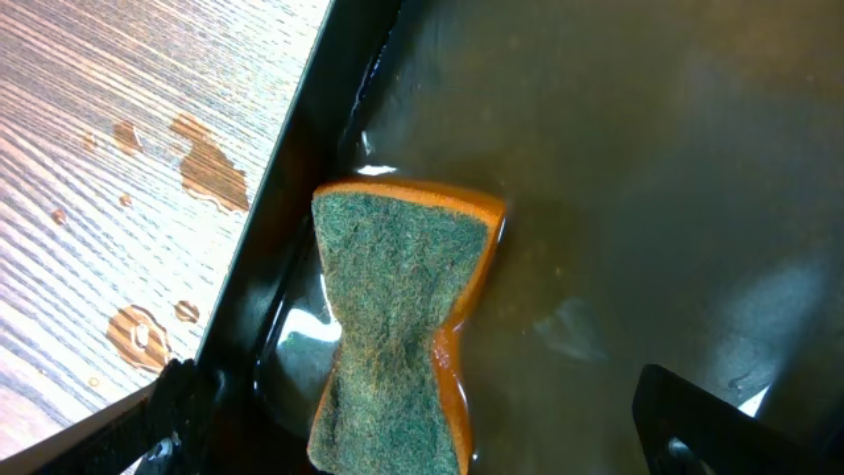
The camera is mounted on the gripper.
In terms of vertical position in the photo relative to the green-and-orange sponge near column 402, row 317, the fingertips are further down.
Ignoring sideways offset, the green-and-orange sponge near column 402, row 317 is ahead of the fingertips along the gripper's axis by 3 centimeters.
